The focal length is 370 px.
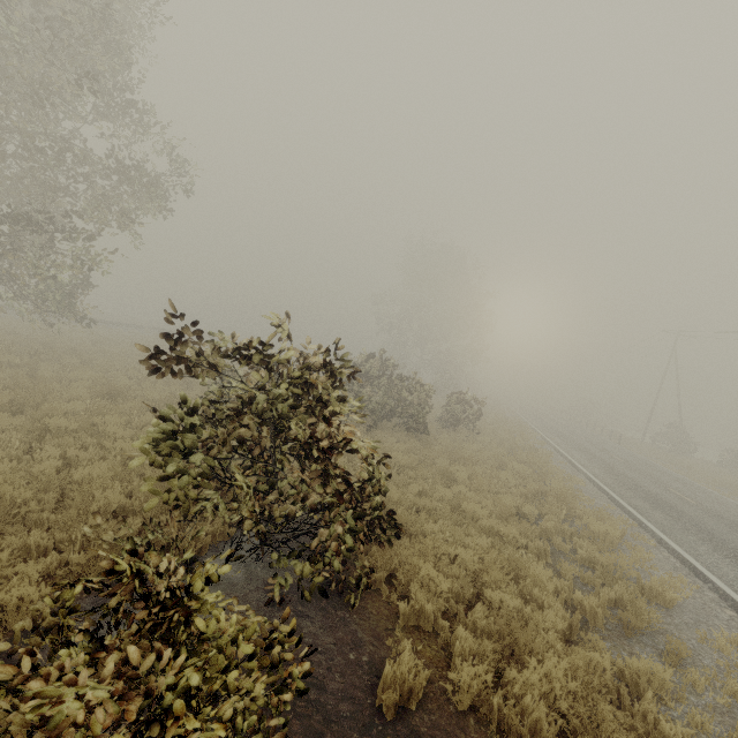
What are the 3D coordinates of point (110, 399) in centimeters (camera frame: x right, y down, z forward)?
(-842, 99, 1200)

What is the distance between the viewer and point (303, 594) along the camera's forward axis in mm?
4195

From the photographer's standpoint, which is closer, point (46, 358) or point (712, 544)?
point (712, 544)

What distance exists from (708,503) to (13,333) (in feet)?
110

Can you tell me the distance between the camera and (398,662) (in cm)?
437

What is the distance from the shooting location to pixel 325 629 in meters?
4.89

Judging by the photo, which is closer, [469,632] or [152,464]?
[152,464]

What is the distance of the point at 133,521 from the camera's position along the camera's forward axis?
5859mm

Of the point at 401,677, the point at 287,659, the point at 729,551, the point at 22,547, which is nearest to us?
the point at 287,659

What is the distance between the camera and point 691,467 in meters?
24.2

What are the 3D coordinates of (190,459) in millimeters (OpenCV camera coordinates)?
(-1909, 970, 3953)

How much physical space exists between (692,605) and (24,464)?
13065 mm

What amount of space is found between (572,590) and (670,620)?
1706 millimetres

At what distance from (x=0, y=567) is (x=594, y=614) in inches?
333

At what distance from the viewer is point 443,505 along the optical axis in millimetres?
9172

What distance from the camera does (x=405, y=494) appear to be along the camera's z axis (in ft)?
30.3

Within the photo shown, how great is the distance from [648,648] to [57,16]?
21.3m

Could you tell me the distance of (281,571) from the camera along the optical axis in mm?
5875

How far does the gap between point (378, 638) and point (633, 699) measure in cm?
326

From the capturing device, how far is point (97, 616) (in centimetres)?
435

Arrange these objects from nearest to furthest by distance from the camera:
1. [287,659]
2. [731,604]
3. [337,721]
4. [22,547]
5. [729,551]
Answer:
[287,659], [337,721], [22,547], [731,604], [729,551]

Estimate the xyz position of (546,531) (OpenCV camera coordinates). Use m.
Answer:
(4.36, 3.99, 9.09)

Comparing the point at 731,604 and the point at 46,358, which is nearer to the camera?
the point at 731,604
